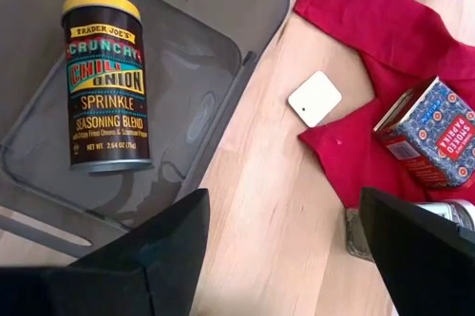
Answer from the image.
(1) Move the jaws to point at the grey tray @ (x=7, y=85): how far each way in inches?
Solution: 7.4 inches to the left and 0.9 inches up to line up with the grey tray @ (x=7, y=85).
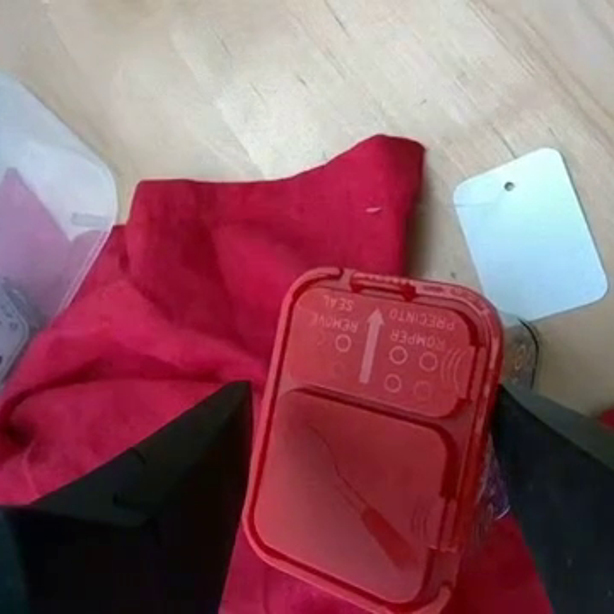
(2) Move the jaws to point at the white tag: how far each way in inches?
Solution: 2.4 inches to the right and 0.8 inches up to line up with the white tag.
